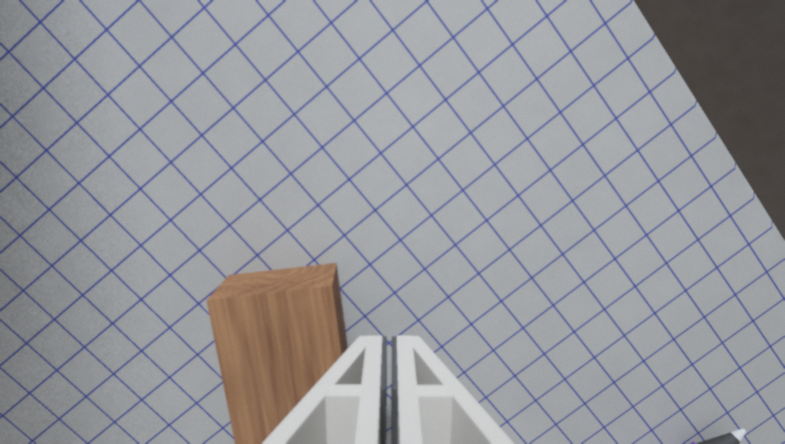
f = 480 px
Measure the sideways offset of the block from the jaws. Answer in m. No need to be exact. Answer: 0.03 m left
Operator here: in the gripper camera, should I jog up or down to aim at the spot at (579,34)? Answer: Up
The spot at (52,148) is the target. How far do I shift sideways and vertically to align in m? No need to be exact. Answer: 0.08 m left; 0.05 m up
